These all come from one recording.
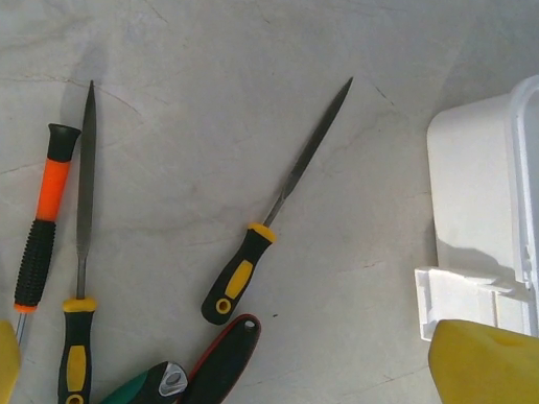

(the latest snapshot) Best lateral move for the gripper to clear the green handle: right.
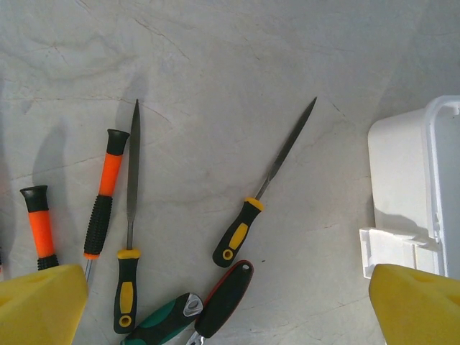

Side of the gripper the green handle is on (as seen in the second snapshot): left
